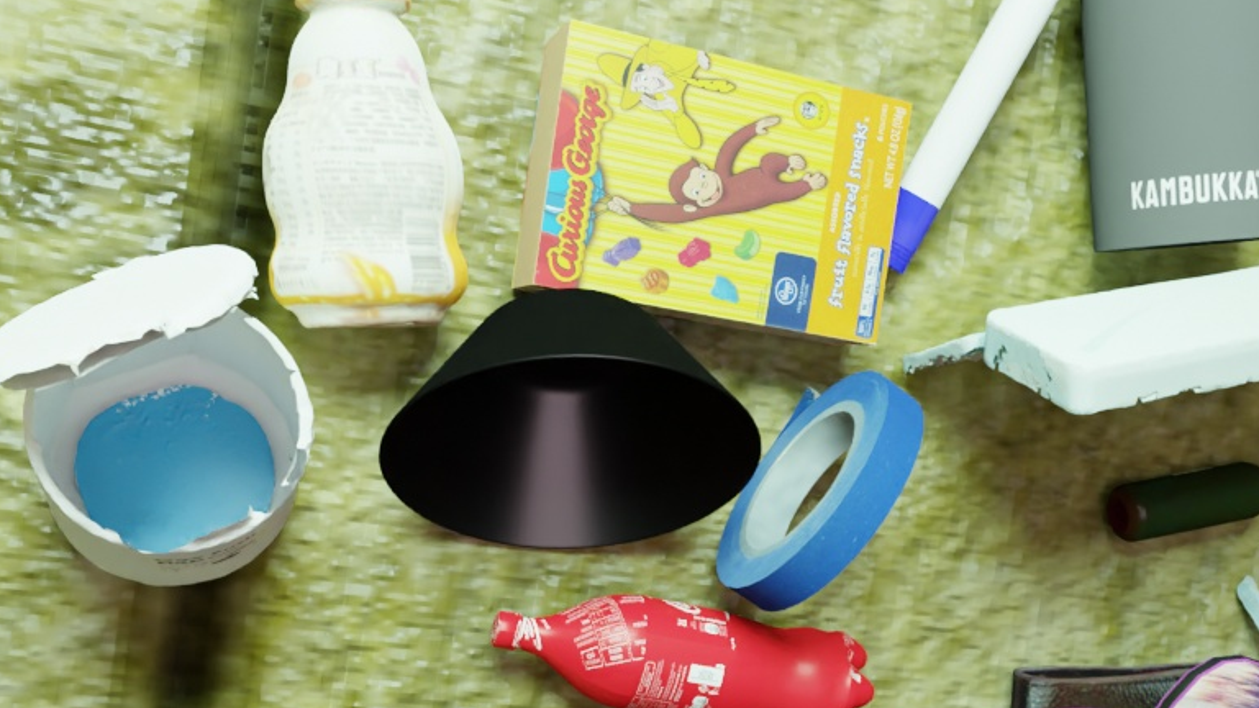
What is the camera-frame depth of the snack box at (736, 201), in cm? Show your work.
Edges: (529, 154), (895, 214)
True span across the view ≈ 13.3 cm
Apparent span = sqrt((895 - 529)^2 + (214 - 154)^2) = 371 px
Focal length ≈ 1500 px
Distance from the camera = focal length * true span / apparent span = 1500 * 13.3 / 371 = 53.8 cm
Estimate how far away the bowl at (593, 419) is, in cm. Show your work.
Edges: (381, 438), (760, 438)
True span across the view ≈ 12.8 cm
Apparent span = 760 - 381 = 379 px
Distance from the camera = focal length * true span / apparent span = 1500 * 12.8 / 379 = 50.7 cm
